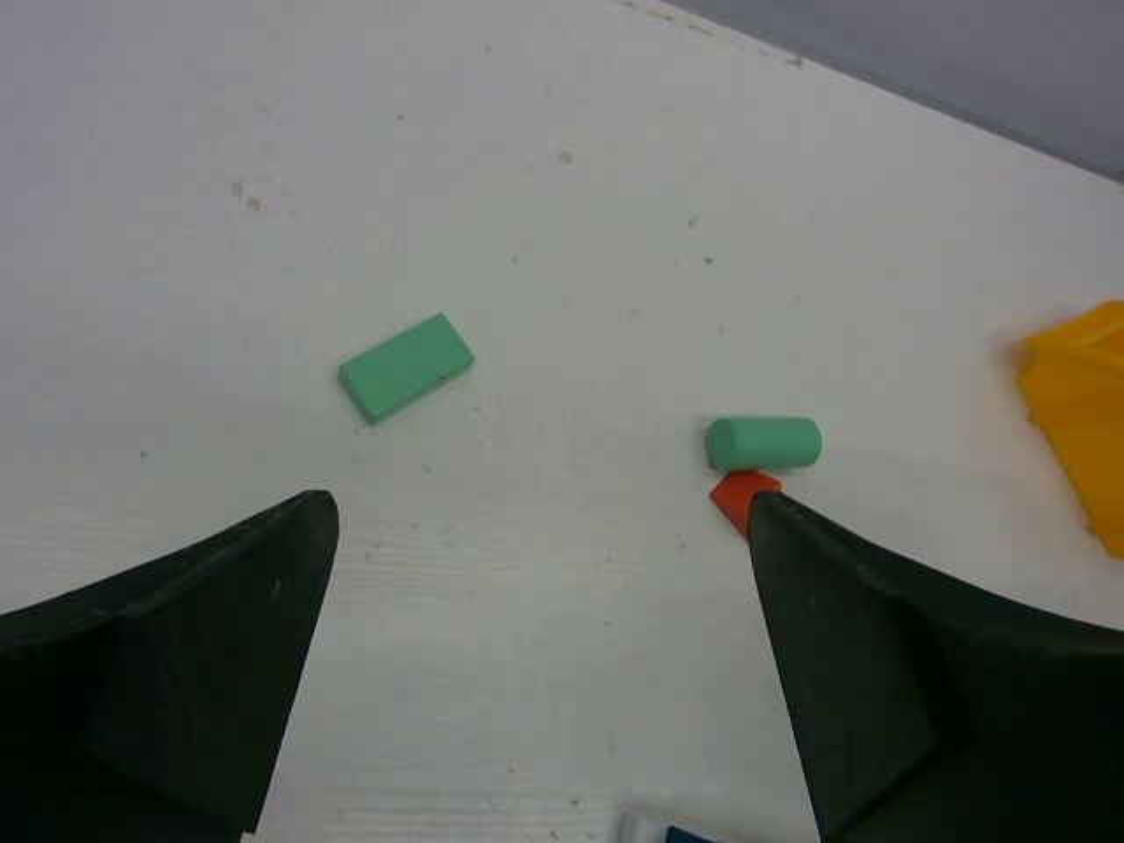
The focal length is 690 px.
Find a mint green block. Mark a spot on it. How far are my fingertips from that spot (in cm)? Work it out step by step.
Where the fingertips would meet: pixel (535, 540), depth ~ 14.8 cm
Mint green block: pixel (427, 355), depth ~ 32.8 cm
Forward = object depth - fingertip depth = 32.8 - 14.8 = 18.0 cm
Right of the fingertips ~ -6.2 cm
Down from the fingertips ~ -5.9 cm
Straight-line distance = sqrt(forward**2 + right**2 + down**2) = sqrt(18.0**2 + (-6.2)**2 + (-5.9)**2) = 19.9 cm
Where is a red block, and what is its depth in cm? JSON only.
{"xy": [731, 496], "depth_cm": 37.6}
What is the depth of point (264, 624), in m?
0.12
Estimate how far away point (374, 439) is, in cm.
31.9
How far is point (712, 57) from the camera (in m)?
0.49
